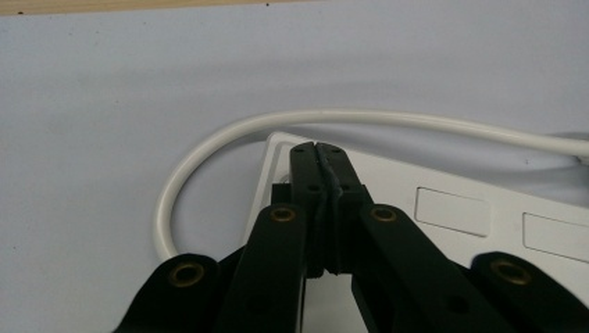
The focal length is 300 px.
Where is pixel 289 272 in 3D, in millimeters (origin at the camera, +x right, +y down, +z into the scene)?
(-1, 20, 56)

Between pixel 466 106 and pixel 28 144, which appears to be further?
pixel 466 106

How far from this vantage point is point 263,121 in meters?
0.139

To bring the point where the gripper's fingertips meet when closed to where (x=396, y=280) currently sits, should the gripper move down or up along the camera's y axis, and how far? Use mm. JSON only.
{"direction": "down", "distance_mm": 20}

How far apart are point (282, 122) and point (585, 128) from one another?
167mm

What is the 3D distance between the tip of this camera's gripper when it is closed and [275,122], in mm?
40

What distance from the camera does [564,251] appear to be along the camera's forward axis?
0.381ft

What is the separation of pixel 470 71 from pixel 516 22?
0.168 feet

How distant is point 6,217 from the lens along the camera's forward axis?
0.125m

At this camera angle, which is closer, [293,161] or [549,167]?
[293,161]

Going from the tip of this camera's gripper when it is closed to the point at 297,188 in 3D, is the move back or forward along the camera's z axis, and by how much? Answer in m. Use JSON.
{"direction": "back", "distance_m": 0.031}

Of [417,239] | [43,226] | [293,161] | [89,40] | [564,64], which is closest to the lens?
[417,239]

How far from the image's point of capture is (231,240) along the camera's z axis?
5.16 inches

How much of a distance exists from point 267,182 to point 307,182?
32 millimetres

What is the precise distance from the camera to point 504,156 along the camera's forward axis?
15.4cm

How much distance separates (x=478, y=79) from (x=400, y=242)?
0.145 meters

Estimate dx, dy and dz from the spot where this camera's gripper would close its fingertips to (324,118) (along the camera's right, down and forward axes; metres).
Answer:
(0.004, -0.024, 0.025)

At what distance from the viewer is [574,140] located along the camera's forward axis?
13.0 cm

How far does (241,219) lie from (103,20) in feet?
0.425

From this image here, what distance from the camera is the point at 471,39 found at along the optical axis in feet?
0.575

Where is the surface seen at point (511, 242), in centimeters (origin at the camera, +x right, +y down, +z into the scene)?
(8.4, 2.9, 11.6)

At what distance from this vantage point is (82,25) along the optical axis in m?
0.156

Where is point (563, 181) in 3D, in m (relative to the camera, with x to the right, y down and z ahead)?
(0.138, 0.007, 0.154)

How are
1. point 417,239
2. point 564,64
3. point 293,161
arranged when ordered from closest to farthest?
point 417,239
point 293,161
point 564,64

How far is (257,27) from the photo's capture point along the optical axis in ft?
0.541

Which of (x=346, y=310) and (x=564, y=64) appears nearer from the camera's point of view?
(x=346, y=310)

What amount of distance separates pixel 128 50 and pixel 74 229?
0.091m
